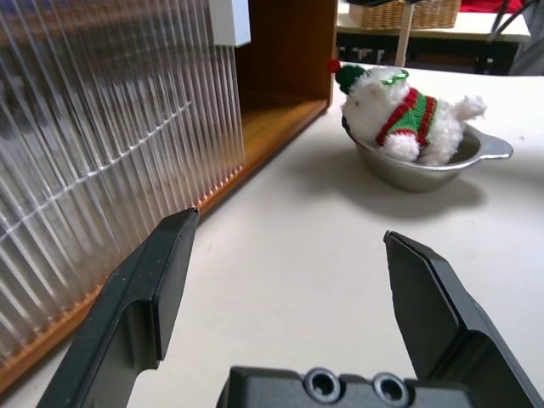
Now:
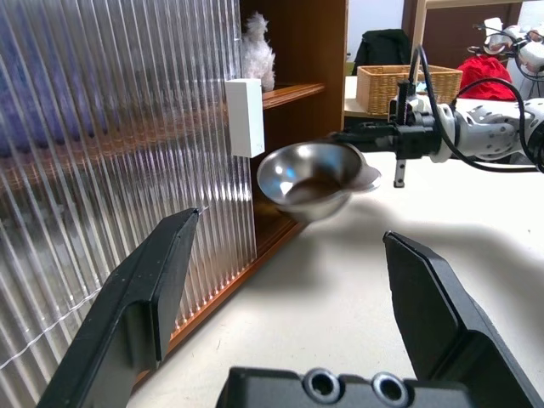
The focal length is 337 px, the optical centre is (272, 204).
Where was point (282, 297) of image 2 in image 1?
[273, 202]
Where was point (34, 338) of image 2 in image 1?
[15, 232]
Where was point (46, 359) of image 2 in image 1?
[32, 254]
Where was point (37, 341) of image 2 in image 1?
[20, 235]
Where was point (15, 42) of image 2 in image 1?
out of view
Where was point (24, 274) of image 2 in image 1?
out of view
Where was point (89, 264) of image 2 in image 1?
[65, 158]
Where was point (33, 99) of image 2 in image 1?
out of view
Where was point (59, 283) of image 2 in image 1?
[34, 174]
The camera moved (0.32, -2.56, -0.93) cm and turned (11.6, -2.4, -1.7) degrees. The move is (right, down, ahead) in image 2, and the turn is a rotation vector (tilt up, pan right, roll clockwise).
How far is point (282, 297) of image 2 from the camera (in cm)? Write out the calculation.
In image 1: (273, 202)
Lens distortion: small
Without the rotation = (273, 202) rotated by (-11.6, 2.4, 1.7) degrees = (286, 271)
Disparity in y = 271 − 297 = -26 px
Pixels from centre = 271 − 204 = 67 px
Depth = (focal length × move down − pixels from centre × move ahead) / disparity = (337 × (-2.56) − 67 × (-0.93)) / (-26) = (-862.72 − (-62.31)) / (-26) = -800.41 / (-26) = 30.8 cm
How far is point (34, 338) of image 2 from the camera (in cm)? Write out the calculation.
In image 1: (15, 232)
Lens distortion: small
Without the rotation = (15, 232) rotated by (-11.6, 2.4, 1.7) degrees = (26, 293)
Disparity in y = 293 − 338 = -45 px
Pixels from centre = 293 − 204 = 89 px
Depth = (focal length × move down − pixels from centre × move ahead) / disparity = (337 × (-2.56) − 89 × (-0.93)) / (-45) = (-862.72 − (-82.77)) / (-45) = -779.95 / (-45) = 17.3 cm
